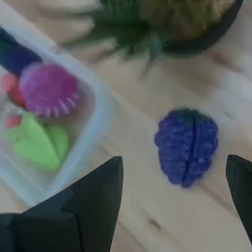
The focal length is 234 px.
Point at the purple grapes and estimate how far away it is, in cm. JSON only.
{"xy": [187, 146], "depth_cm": 16.5}
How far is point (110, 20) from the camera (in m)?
0.142
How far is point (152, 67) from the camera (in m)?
0.231
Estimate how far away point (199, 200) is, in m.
0.201
